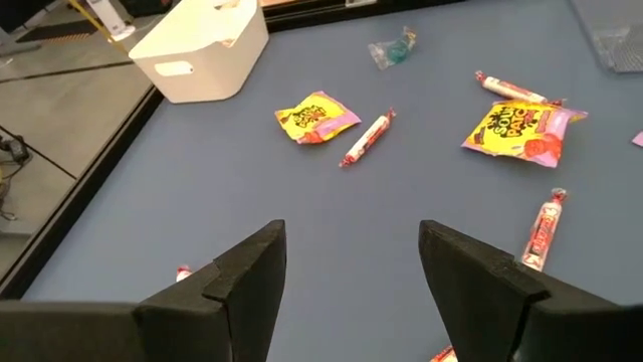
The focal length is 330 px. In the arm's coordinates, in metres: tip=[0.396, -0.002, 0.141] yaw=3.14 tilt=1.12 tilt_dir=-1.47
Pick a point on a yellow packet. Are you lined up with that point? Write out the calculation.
Yellow packet: at (313, 122)
Where the gripper would land, going straight down: (386, 360)
Gap right in the picture ≈ -0.047 m
Gap up in the picture ≈ 0.237 m
Picture right, in the arm's axes = (cos(yaw), sin(yaw)) = (cos(3.14), sin(3.14)) = (-1.000, 0.002)
Picture up, in the arm's axes = (-sin(yaw), cos(yaw)) = (-0.002, -1.000)
Move = gap right * picture right + gap up * picture up = -0.047 * (-1.000, 0.002) + 0.237 * (-0.002, -1.000) = (0.047, -0.237) m
New position = tip + move = (0.396, -0.002) + (0.047, -0.237) = (0.443, -0.239) m
Length of the move = sqrt(0.047^2 + (-0.237)^2) = 0.242 m
Lined up (within 0.02 m)? 0.242 >= 0.02, so no
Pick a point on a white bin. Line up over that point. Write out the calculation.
White bin: at (197, 53)
Where the gripper would land, going straight down: (386, 360)
Gap right in the picture ≈ -0.184 m
Gap up in the picture ≈ 0.333 m
Picture right, in the arm's axes = (cos(yaw), sin(yaw)) = (cos(3.14), sin(3.14)) = (-1.000, 0.002)
Picture up, in the arm's axes = (-sin(yaw), cos(yaw)) = (-0.002, -1.000)
Move = gap right * picture right + gap up * picture up = -0.184 * (-1.000, 0.002) + 0.333 * (-0.002, -1.000) = (0.183, -0.333) m
New position = tip + move = (0.396, -0.002) + (0.183, -0.333) = (0.579, -0.335) m
Length of the move = sqrt(0.183^2 + (-0.333)^2) = 0.380 m
Lined up before moving (within 0.02 m)? 0.380 >= 0.02, so no
